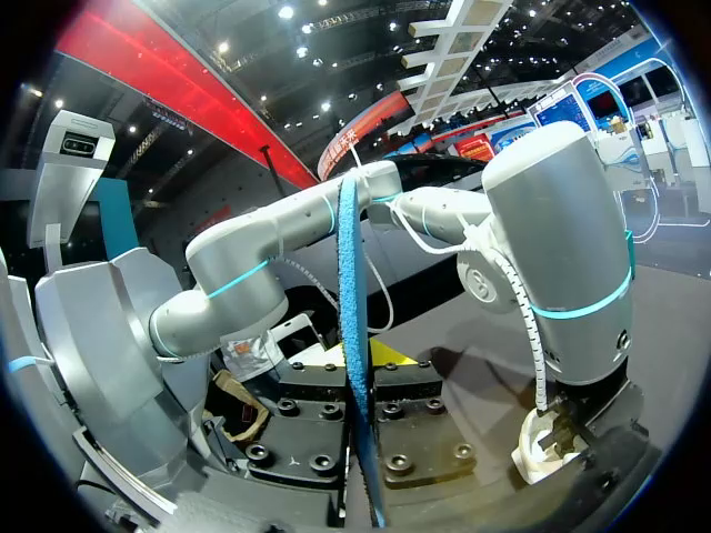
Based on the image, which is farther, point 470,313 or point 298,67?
point 298,67

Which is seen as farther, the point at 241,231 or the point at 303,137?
the point at 303,137

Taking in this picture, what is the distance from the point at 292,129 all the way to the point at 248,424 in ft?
22.36

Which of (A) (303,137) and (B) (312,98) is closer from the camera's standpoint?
(B) (312,98)

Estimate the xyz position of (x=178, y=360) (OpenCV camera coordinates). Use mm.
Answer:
(-375, 215, 341)

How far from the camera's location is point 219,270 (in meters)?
0.30

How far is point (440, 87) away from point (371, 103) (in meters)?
2.31

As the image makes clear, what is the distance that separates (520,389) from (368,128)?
22.452 feet

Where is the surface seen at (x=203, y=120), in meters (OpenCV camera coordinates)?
(-3.569, -3.084, 3.825)

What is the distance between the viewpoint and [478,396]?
412 millimetres

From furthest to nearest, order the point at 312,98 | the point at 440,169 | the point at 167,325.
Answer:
the point at 312,98 > the point at 440,169 > the point at 167,325

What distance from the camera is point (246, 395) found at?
1.57 meters

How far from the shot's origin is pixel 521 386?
0.36 meters

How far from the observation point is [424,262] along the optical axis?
268.8 cm

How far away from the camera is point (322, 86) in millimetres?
4854

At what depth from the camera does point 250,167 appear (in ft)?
19.50

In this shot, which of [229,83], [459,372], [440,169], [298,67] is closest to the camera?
[459,372]

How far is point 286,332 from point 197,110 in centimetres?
502.8

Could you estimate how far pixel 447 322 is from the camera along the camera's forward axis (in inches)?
31.95

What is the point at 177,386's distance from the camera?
0.32m

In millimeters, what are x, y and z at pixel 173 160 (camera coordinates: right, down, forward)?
(-5062, -2588, 4504)

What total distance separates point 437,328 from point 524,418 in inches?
20.81

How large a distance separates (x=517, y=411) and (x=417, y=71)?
7713mm
